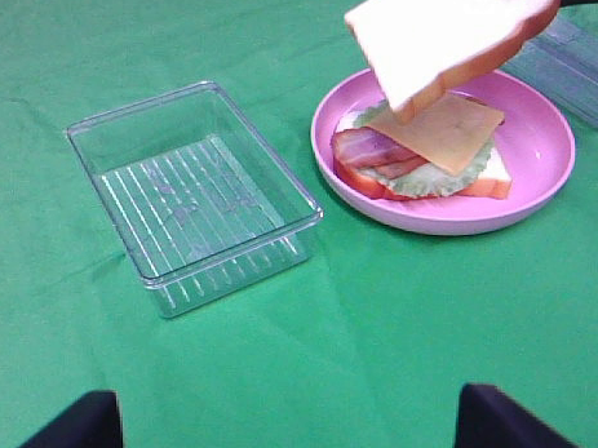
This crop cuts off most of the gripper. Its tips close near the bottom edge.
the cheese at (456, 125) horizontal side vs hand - Right.
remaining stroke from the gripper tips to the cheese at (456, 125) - 42.2 cm.
